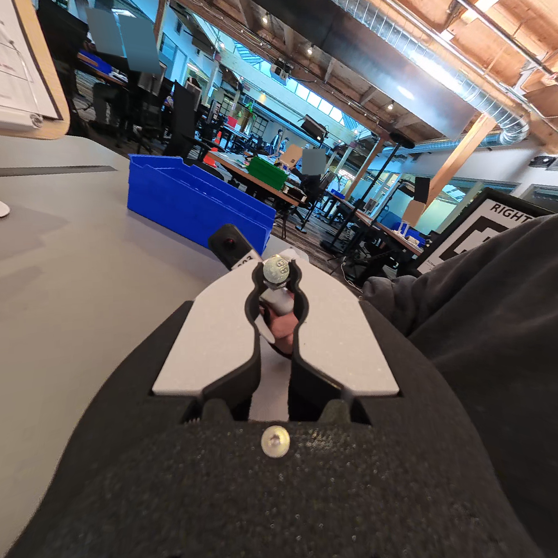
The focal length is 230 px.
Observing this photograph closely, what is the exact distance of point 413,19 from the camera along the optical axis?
270.8 centimetres

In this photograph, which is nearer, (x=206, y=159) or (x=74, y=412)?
(x=74, y=412)

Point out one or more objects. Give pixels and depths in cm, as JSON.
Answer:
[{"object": "bolt", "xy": [275, 269], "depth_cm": 13.1}]

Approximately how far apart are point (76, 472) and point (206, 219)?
45.2 cm

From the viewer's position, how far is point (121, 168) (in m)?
0.63

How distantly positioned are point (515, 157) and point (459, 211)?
110.0cm

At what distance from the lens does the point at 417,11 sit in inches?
118.14

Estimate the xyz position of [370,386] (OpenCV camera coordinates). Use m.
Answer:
(0.025, 0.029, 0.063)

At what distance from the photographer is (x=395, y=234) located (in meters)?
2.51

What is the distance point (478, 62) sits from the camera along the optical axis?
3.13m

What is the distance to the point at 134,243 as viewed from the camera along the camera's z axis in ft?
1.28

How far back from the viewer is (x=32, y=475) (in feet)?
0.48

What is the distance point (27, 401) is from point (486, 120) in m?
4.96

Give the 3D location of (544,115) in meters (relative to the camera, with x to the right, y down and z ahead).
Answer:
(3.726, -2.290, 3.286)

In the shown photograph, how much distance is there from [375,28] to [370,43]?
0.45 m

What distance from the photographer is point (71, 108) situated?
8.203 ft

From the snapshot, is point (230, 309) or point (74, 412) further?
point (74, 412)

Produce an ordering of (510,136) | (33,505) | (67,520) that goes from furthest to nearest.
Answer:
(510,136)
(33,505)
(67,520)
